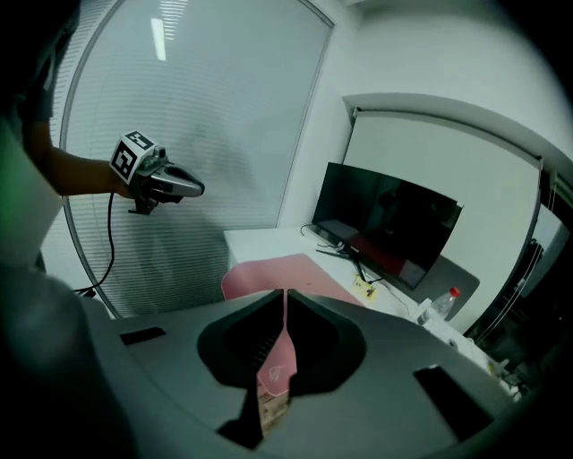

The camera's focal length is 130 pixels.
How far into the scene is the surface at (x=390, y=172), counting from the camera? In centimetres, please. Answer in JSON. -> {"estimate_cm": 69.7}
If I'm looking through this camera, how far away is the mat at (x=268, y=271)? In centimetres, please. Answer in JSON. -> {"estimate_cm": 48.4}
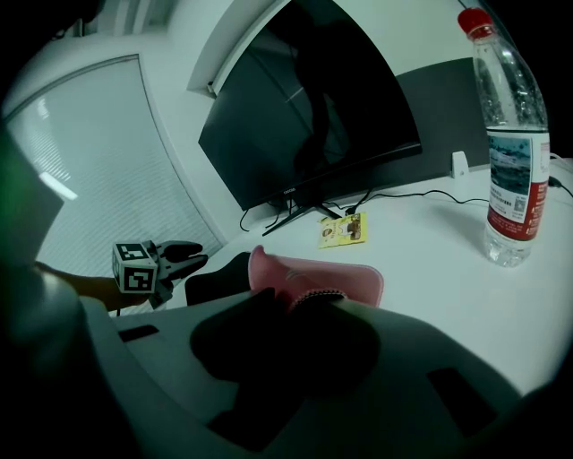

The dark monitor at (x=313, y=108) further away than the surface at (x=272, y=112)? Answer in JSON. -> {"estimate": false}
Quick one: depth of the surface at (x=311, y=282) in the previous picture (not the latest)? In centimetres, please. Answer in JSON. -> {"estimate_cm": 48.2}
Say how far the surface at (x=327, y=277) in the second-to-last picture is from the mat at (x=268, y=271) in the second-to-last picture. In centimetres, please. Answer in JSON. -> {"estimate_cm": 24.7}
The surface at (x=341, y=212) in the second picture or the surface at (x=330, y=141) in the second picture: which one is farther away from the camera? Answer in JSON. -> {"estimate": "surface at (x=341, y=212) in the second picture"}
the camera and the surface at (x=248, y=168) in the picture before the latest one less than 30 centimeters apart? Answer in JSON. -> {"estimate": false}
